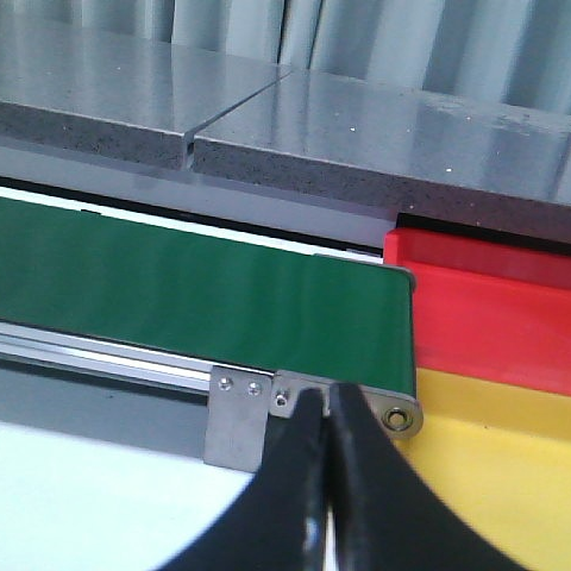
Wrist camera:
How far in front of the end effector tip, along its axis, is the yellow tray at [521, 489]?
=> Looks like 18.7 cm.
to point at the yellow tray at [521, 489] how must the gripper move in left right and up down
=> 11.2 cm right and 17.4 cm down should do it.
